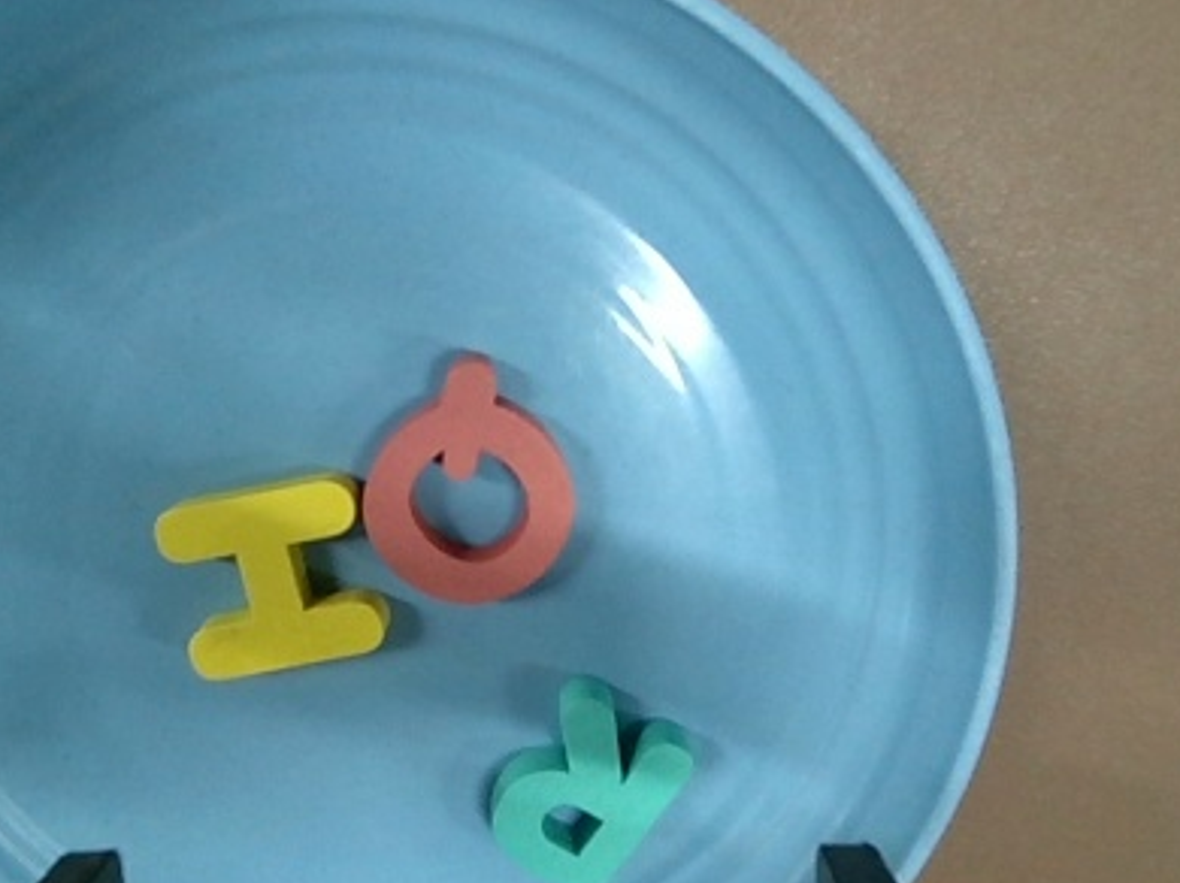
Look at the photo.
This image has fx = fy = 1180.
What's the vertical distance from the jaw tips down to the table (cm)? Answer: About 4.1 cm
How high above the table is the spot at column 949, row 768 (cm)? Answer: About 2.6 cm
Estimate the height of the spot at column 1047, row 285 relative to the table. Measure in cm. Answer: About 0.0 cm
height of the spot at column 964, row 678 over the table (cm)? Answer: About 2.4 cm
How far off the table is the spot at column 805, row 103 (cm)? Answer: About 2.8 cm
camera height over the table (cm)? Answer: About 18.7 cm
